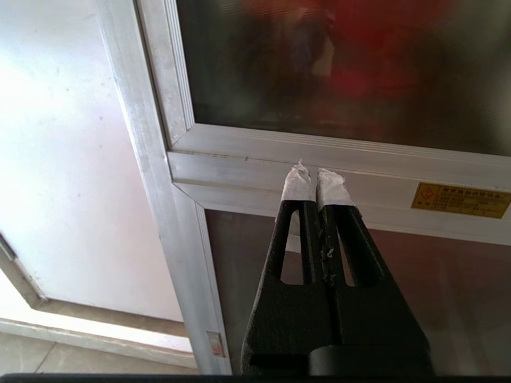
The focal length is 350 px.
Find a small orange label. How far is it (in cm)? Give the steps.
Pixel: (462, 200)
Endpoints: (415, 194), (509, 206)
Apparent size = sqrt((509 - 415)**2 + (206 - 194)**2) = 95 px
Physical size ~ 9.2 cm
Distance = focal length * physical size / apparent size = 350 * 9.2 / 95 = 33.9 cm
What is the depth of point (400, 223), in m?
0.379
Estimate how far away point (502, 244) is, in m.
0.372
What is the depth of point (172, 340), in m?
1.049
